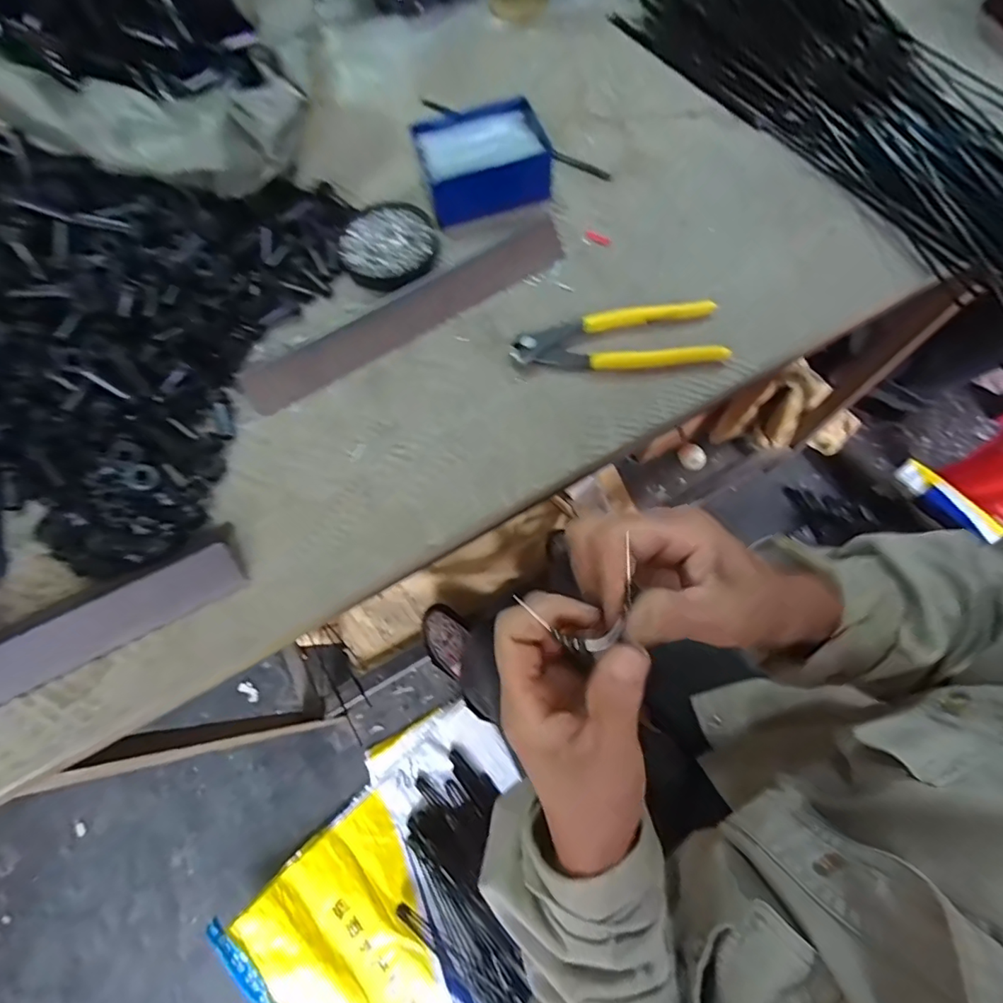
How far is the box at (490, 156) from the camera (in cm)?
45.3
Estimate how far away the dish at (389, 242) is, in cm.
44.6
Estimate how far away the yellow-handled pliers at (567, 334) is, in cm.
39.8
